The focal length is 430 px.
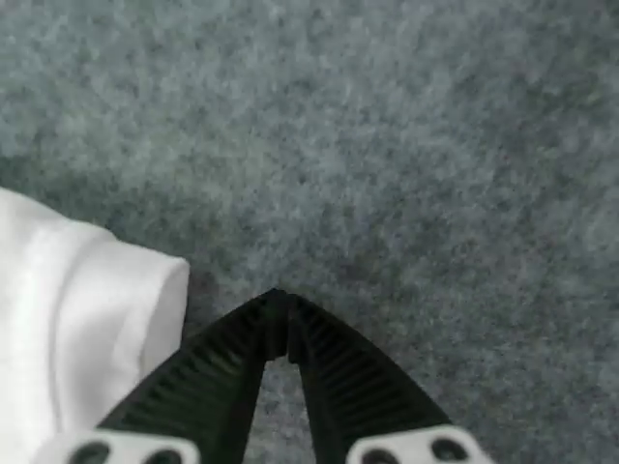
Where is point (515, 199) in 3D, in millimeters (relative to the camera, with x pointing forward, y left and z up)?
(119, -53, 9)

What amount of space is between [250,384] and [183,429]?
0.070 feet

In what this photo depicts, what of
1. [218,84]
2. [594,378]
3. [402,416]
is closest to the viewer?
[402,416]

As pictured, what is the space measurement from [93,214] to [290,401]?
0.247ft

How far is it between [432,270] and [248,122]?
6.4cm

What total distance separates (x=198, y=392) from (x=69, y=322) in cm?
3.6

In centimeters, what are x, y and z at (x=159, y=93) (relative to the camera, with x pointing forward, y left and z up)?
(10.7, 3.9, 3.4)

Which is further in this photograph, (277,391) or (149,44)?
(277,391)

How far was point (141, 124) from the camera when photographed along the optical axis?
0.11m

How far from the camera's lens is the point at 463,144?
11.5cm

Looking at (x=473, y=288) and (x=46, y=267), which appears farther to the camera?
(x=473, y=288)

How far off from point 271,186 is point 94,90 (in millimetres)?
48

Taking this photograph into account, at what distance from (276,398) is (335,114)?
82 millimetres

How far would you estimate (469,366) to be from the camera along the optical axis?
5.11 inches

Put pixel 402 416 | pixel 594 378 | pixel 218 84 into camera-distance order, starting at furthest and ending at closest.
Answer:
1. pixel 594 378
2. pixel 218 84
3. pixel 402 416

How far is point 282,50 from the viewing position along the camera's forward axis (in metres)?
0.11

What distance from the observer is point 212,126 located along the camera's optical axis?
0.11 m

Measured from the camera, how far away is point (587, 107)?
0.12 m

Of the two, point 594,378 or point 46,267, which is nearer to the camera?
point 46,267

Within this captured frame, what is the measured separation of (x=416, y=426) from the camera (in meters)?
0.08

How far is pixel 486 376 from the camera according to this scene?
131 millimetres

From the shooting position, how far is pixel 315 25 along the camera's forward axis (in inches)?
4.17

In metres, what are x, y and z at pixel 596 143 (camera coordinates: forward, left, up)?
(0.118, -0.074, 0.024)
